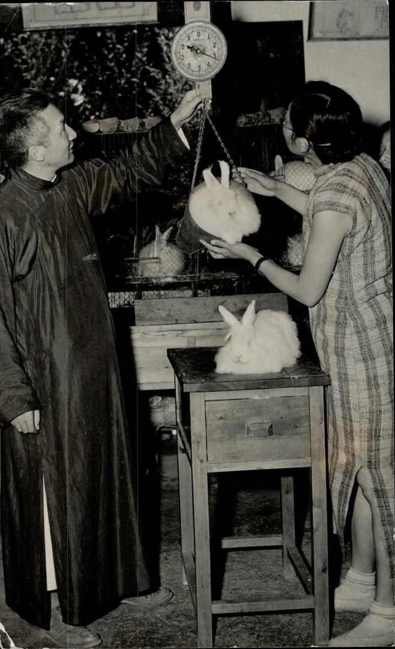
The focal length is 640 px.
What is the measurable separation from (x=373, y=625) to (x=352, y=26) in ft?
7.94

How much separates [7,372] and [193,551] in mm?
1137

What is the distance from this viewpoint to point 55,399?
2.27 meters

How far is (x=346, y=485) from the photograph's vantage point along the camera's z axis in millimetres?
2232

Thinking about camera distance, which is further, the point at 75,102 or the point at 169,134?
the point at 75,102

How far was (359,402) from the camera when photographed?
218 centimetres

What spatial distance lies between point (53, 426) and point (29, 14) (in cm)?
204

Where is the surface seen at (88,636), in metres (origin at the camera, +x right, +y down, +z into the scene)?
(-0.38, 1.09, 2.24)

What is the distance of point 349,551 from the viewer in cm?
286

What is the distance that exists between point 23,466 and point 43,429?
149mm

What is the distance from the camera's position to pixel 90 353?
2.32 m

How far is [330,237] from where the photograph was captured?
205 centimetres

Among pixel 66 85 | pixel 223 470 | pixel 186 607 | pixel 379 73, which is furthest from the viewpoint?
pixel 66 85

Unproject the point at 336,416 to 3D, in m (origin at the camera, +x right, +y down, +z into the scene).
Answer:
(0.48, 0.32, 2.24)

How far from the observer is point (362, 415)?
218 cm

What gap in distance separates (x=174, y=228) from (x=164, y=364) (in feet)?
4.74

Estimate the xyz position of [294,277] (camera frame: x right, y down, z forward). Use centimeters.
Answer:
(33, -16, 217)

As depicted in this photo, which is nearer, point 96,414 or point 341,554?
point 96,414

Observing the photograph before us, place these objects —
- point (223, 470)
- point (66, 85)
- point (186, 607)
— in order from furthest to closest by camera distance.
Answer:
point (66, 85) → point (186, 607) → point (223, 470)

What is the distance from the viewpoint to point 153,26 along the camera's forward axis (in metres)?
4.13

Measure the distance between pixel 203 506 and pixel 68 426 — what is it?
56 cm

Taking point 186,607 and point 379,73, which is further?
point 379,73

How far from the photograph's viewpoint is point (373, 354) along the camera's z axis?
2170 mm
